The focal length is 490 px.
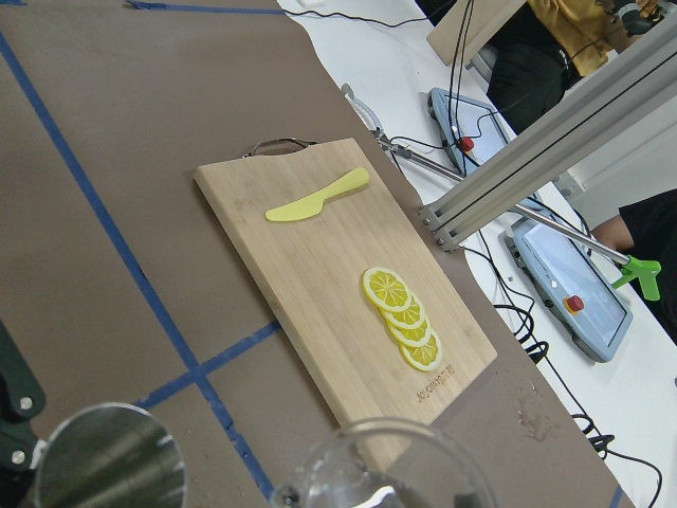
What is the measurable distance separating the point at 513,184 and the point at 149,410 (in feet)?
1.436

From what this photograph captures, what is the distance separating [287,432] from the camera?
1.348 feet

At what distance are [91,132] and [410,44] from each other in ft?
2.961

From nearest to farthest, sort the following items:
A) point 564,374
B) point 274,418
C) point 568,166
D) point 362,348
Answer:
point 274,418 → point 362,348 → point 568,166 → point 564,374

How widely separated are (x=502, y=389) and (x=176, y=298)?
0.396 meters

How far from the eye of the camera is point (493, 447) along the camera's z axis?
533 millimetres

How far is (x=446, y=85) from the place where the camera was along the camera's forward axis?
116.5 cm

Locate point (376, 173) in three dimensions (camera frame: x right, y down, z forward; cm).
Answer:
(4.6, -10.1, 62.5)

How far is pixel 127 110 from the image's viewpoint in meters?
0.482

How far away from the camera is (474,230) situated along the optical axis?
608 millimetres

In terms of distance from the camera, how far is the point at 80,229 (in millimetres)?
398

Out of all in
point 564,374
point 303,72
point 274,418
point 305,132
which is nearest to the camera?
point 274,418

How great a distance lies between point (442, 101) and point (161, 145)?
28.33 inches

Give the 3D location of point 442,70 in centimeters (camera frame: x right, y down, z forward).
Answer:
(25.0, -44.3, 119.0)

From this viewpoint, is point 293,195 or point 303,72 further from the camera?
point 303,72

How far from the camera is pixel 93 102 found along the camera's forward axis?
0.464 metres

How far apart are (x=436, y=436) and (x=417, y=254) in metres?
0.213

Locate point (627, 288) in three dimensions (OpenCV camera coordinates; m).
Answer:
(0.686, 0.086, 1.163)

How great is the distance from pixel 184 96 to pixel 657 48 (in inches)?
18.31

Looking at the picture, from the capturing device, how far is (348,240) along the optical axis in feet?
1.767

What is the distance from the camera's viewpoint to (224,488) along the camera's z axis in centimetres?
36.3

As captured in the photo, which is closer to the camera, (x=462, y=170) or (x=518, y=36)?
(x=462, y=170)

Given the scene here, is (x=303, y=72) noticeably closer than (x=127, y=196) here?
No
